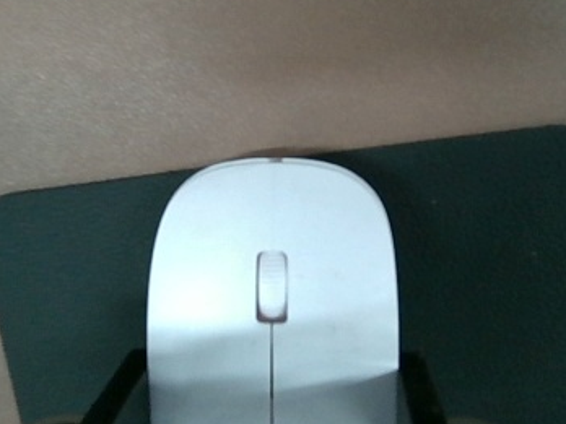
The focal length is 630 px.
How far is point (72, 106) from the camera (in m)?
0.16
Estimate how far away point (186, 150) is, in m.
0.17
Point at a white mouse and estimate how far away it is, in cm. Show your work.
Location: (274, 304)
Edges: (148, 353), (397, 353)
Size in the image = 397 - 148 = 249 px
Physical size ≈ 5.9 cm
Depth = focal length · physical size / size in the image = 630 · 5.9 / 249 = 14.9 cm
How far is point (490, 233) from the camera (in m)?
0.17
